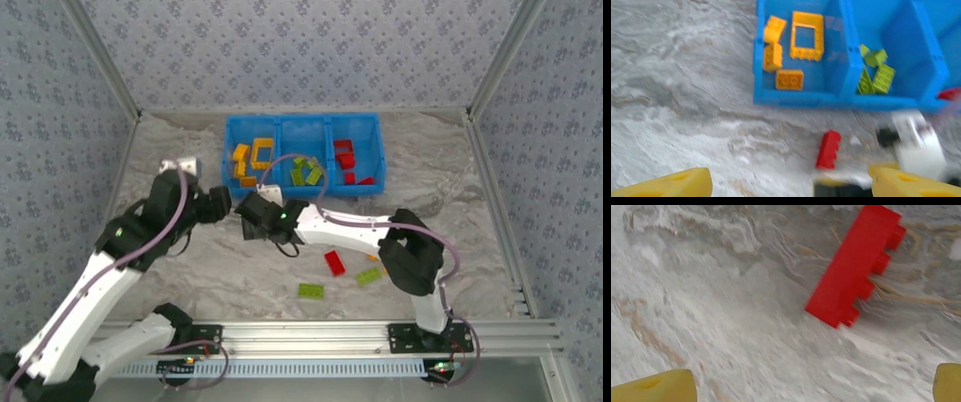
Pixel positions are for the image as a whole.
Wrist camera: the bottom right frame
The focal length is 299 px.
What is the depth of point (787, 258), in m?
0.183
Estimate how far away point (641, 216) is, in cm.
20.5
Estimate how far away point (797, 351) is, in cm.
17.6
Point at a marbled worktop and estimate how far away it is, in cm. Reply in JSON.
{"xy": [704, 283], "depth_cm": 19.1}
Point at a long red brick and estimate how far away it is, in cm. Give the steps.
Location: (857, 264)
Edge pixels: (825, 322), (890, 209)
Size in pixels = sqrt((890 - 825)^2 + (322 - 209)^2) = 130 px
Actual size: about 6.3 cm
Depth = focal length * actual size / size in pixels = 299 * 6.3 / 130 = 14.5 cm
